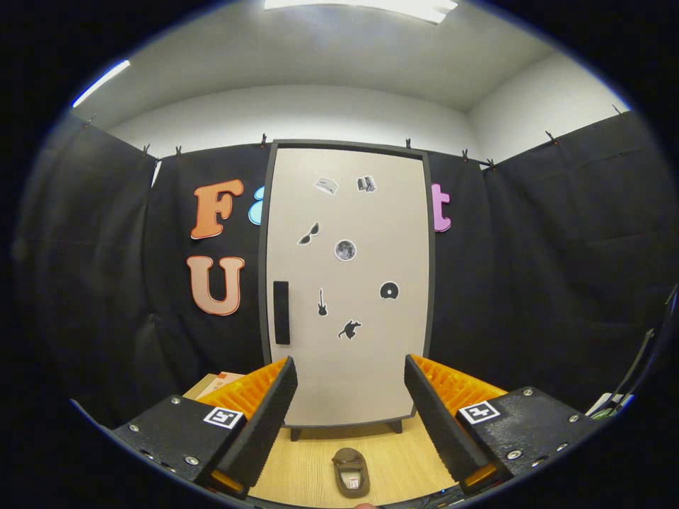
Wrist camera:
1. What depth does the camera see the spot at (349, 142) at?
The camera is 0.487m from the spot at (349, 142).
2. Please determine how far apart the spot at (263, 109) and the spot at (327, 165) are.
Somewhere around 1.449m.
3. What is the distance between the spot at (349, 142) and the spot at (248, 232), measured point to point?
About 0.672m, straight-line.
